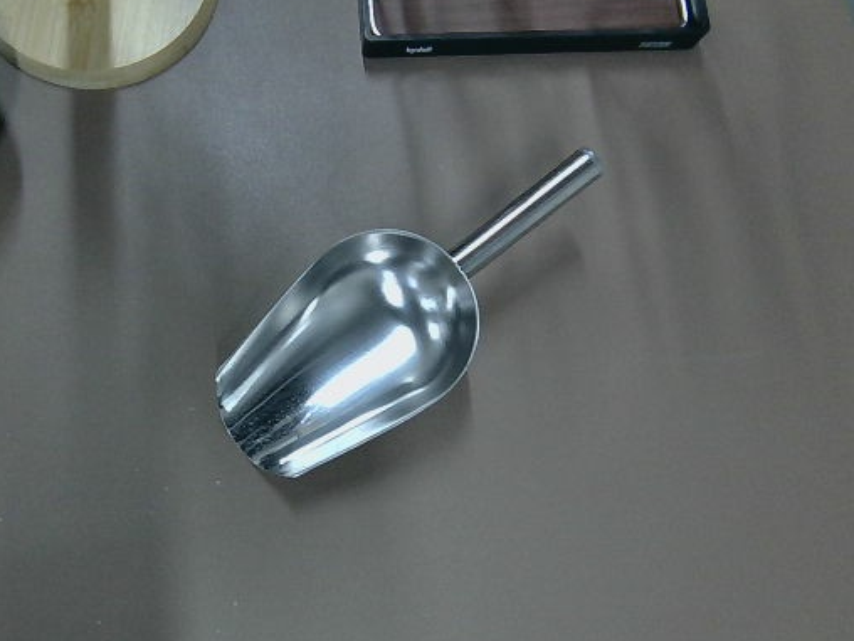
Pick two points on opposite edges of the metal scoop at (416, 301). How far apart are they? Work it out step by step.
Actual size ≈ 8.9 cm
Endpoints: (372, 231), (463, 374)
Apparent size = √((463 - 372)² + (374 - 231)²) = 169 px
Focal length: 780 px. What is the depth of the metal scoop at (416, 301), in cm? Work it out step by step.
Depth = focal length · actual size / apparent size = 780 · 8.9 / 169 = 41.1 cm
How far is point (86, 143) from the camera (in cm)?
45.6
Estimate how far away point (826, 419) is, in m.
0.44
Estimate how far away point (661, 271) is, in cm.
45.7
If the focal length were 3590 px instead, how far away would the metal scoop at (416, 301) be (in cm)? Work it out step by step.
Depth = focal length · actual size / apparent size = 3590 · 8.9 / 169 = 189.1 cm
